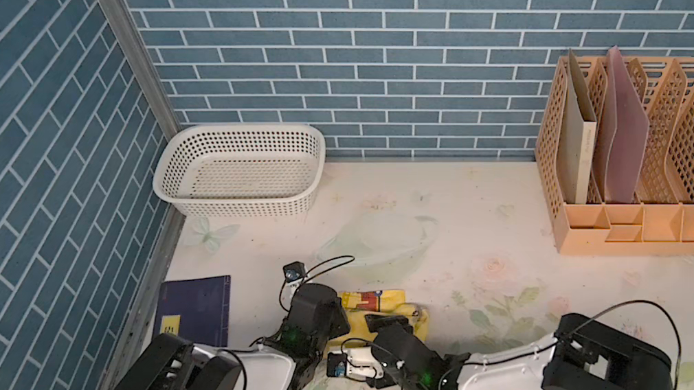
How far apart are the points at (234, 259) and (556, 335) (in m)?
0.73
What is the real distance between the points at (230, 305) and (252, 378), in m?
0.44
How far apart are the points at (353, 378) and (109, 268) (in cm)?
52.8
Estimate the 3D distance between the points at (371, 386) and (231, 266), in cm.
41.1
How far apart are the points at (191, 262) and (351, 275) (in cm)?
34.0
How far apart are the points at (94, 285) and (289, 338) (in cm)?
43.0
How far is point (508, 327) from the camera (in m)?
0.97
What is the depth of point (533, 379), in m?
0.54
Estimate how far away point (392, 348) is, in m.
0.69
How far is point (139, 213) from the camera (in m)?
1.06
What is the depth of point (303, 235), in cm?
109.7
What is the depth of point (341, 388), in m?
0.88
